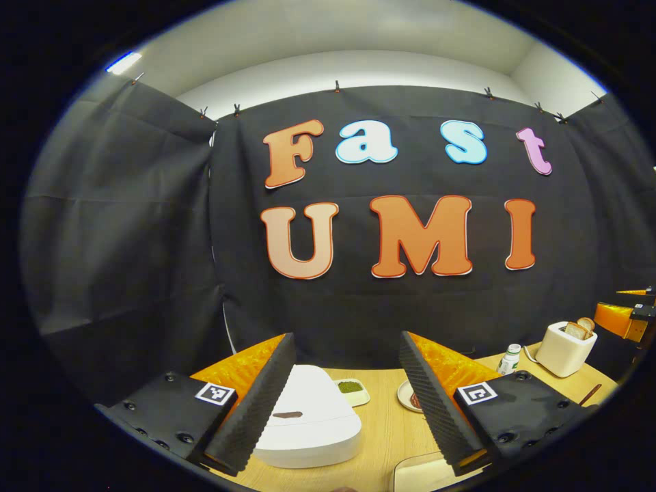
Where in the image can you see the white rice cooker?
(308, 421)

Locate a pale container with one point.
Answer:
[426,471]

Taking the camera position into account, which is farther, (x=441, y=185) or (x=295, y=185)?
(x=295, y=185)

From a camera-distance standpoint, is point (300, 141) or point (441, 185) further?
point (300, 141)

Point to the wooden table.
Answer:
(387,430)

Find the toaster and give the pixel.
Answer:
(564, 349)

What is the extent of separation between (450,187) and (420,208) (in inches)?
5.68

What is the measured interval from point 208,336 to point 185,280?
305mm

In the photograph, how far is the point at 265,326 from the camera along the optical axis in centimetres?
93.1

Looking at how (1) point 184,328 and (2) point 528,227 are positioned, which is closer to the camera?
(2) point 528,227

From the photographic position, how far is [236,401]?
0.064 meters

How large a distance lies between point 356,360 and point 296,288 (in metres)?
0.403

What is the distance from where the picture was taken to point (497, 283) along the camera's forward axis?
578 mm

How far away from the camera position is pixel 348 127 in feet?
2.481

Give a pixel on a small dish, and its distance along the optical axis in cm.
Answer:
[351, 389], 54.4 cm

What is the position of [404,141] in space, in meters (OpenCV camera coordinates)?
(0.271, -0.440, 0.682)

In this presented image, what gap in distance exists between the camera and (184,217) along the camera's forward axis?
2.518 ft

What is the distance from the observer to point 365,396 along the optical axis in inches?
19.51

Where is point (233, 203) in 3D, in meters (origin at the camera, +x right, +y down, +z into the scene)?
(-0.440, -0.220, 0.929)

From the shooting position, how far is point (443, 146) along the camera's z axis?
635 millimetres

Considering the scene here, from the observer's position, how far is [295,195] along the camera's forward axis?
0.827m

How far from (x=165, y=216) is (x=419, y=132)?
3.359 ft
